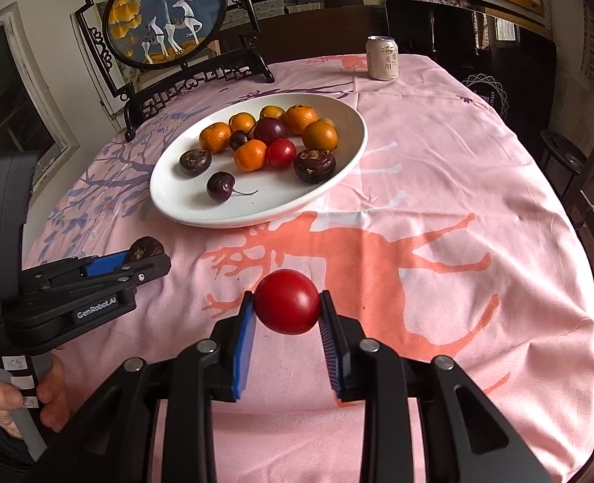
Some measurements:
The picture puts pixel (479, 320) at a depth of 135 mm.
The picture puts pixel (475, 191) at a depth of 197 mm.
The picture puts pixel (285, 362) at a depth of 152 mm.
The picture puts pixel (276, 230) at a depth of 220 mm.
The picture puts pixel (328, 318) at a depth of 97 mm.
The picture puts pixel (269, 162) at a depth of 255 mm.
